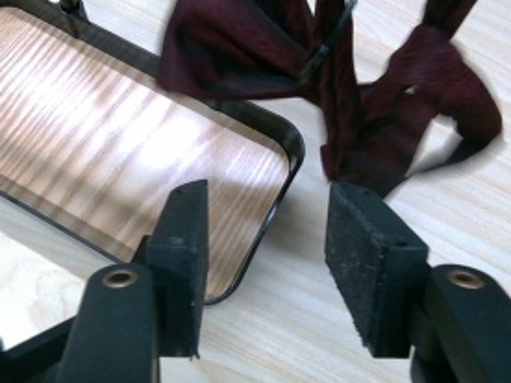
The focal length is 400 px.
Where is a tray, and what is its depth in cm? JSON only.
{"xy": [10, 87], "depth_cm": 21.3}
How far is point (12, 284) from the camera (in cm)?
18.7
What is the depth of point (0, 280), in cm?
18.7
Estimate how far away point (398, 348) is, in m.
0.078
